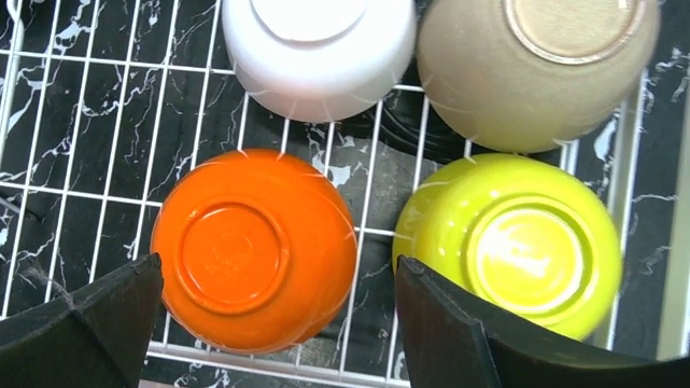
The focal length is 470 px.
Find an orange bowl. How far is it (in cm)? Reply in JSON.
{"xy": [255, 231], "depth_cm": 21.8}
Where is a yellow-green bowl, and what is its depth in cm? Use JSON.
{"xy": [505, 223], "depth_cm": 21.2}
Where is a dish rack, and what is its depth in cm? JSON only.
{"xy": [293, 365], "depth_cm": 30.4}
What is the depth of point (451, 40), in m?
0.234
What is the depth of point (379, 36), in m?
0.215
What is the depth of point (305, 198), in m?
0.228
